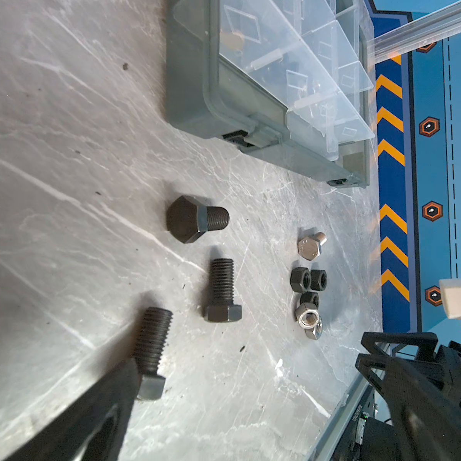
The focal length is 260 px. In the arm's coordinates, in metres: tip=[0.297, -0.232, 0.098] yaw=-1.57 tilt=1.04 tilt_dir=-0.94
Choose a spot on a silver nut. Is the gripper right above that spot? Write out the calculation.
Silver nut: pixel (308, 315)
Going straight down, the gripper lands at: (149, 336)
Gap right in the image ≈ 0.195 m
Gap up in the image ≈ -0.031 m (as if seen from straight overhead; perspective puts the point's pixel above the landing spot)
Image right, in the arm's axes = (cos(yaw), sin(yaw)) = (cos(-1.57), sin(-1.57)) = (0.001, -1.000)
Image up, in the arm's axes = (-sin(yaw), cos(yaw)) = (1.000, 0.001)
Move = gap right × image right + gap up × image up = 0.195 × (0.001, -1.000) + (-0.031) × (1.000, 0.001) = (-0.031, -0.195) m
Goal = tip + move = (0.297, -0.232) + (-0.031, -0.195) = (0.266, -0.427) m
Distance to move = √((-0.031)² + (-0.195)²) = 0.197 m
Lined up (within 0.02 m)? 0.197 ≥ 0.02, so no
